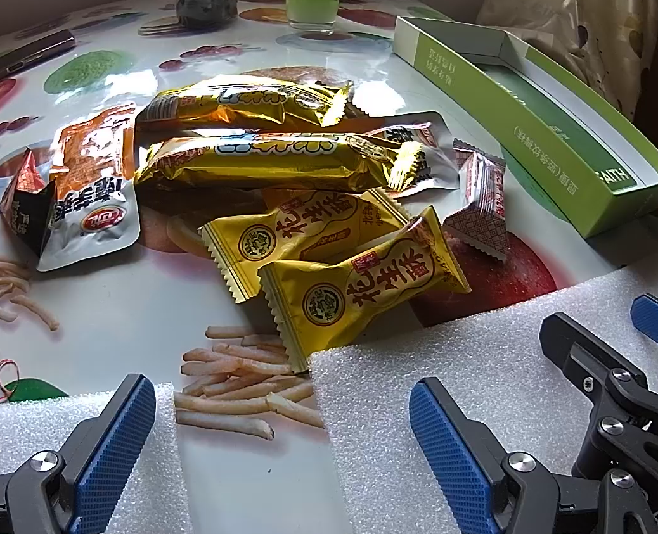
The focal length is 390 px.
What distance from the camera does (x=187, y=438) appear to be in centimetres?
11.0

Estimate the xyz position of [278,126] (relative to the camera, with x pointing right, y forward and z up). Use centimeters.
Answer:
(-2.2, 17.0, 6.5)

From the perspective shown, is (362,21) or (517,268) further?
(362,21)

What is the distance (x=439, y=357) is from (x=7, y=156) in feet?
0.903

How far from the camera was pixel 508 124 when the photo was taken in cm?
22.8

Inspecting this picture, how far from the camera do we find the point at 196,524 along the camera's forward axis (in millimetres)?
93

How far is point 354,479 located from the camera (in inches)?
4.23

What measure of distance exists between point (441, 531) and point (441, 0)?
84.9 cm

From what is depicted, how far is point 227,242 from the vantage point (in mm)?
148

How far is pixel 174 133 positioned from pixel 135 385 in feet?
0.475

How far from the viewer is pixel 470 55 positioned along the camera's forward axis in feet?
1.129

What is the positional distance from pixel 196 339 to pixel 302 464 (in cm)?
5.8

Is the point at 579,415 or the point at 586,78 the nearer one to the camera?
the point at 579,415

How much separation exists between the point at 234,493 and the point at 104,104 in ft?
0.844

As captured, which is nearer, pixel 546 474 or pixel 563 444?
pixel 546 474

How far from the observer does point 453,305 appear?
156 mm

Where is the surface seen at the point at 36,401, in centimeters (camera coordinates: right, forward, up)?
(-10.3, 10.4, -4.8)

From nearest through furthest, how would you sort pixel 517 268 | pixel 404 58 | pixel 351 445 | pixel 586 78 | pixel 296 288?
pixel 351 445 < pixel 296 288 < pixel 517 268 < pixel 404 58 < pixel 586 78

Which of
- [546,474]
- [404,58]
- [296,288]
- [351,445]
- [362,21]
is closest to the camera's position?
[546,474]

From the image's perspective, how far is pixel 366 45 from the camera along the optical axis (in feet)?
1.073

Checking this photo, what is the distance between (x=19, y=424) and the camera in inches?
3.79

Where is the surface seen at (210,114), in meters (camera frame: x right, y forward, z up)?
(-0.059, 0.182, 0.079)

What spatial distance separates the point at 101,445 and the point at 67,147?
19.1cm
